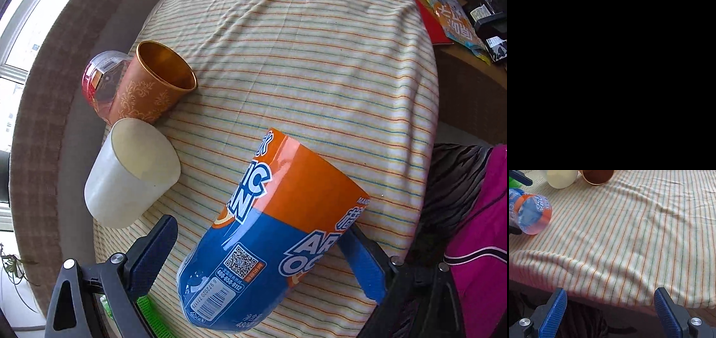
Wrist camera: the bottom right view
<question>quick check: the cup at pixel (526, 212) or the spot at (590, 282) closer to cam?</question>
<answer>the spot at (590, 282)</answer>
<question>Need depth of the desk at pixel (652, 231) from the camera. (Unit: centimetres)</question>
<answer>roughly 22 centimetres</answer>
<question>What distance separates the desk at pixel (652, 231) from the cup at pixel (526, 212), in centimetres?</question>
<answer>roughly 19 centimetres</answer>
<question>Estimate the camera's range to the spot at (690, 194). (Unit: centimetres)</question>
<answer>roughly 26 centimetres</answer>
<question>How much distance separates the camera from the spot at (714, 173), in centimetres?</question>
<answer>roughly 30 centimetres</answer>
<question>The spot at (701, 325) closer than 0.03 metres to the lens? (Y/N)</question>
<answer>N</answer>
